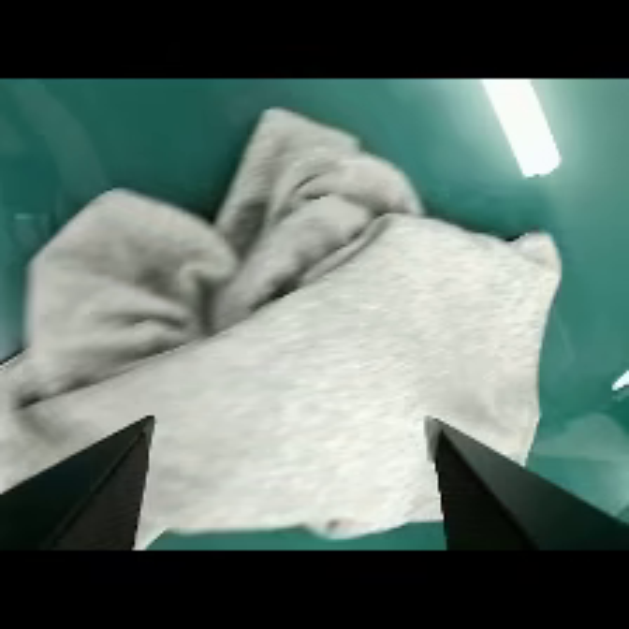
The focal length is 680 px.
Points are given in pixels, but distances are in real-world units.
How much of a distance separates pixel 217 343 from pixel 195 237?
0.05 m

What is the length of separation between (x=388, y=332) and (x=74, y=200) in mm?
167

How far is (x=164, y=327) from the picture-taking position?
1.051 ft

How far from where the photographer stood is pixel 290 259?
324mm

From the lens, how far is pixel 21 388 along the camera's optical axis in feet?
1.01

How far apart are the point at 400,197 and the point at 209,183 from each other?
0.10 m

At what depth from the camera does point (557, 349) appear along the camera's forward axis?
413mm

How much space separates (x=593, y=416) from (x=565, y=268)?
0.338 ft

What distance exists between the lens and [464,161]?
0.36 meters

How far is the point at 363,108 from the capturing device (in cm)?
33.8

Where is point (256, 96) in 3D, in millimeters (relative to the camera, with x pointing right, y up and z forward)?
(-17, 109, 320)

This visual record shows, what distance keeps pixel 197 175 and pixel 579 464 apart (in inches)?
12.08

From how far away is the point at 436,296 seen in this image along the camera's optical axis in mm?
358

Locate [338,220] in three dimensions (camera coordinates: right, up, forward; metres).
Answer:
(0.022, 0.051, 0.327)

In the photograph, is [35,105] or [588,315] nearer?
[35,105]

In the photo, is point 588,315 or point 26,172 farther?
point 588,315

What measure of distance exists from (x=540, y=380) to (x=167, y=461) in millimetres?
233

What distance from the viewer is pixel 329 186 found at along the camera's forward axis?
327 mm

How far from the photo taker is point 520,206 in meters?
0.38

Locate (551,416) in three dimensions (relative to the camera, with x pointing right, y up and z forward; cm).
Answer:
(16.2, -5.8, 42.3)
